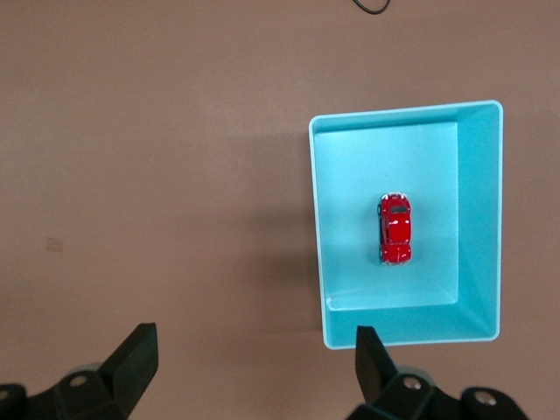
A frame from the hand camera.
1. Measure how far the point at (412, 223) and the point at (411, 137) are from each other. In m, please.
0.136 metres.
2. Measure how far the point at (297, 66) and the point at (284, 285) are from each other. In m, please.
0.351 metres.
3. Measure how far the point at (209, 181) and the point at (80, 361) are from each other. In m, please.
0.407 metres.
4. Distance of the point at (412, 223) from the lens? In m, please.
0.545 metres.
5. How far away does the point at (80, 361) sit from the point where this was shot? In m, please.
0.605 metres.
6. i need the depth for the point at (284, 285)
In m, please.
0.568 metres.
